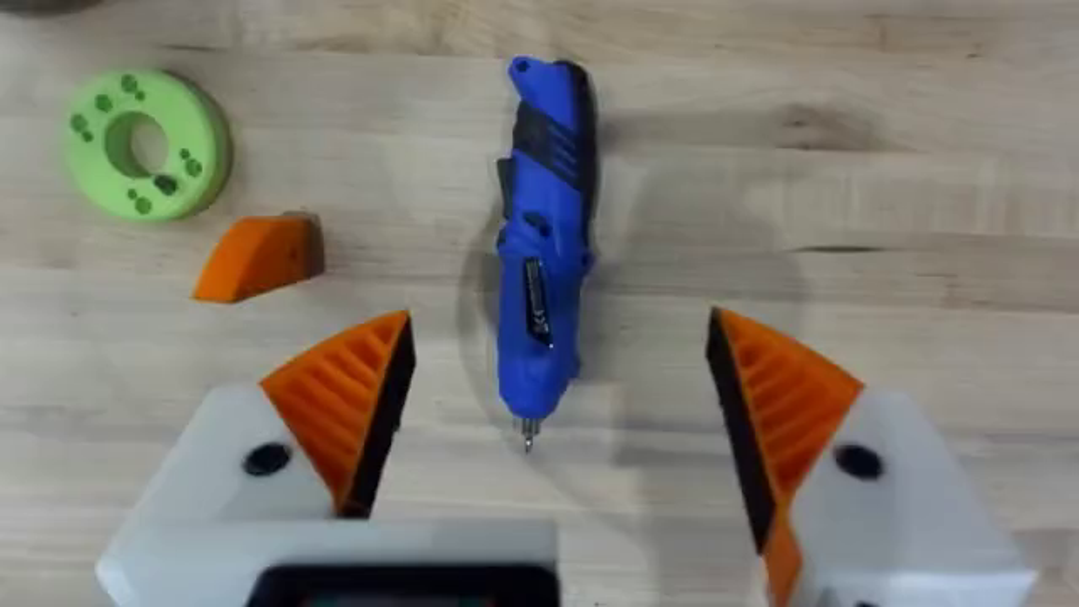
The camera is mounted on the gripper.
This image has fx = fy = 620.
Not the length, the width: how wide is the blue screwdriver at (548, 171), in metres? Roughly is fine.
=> approximately 0.05 metres
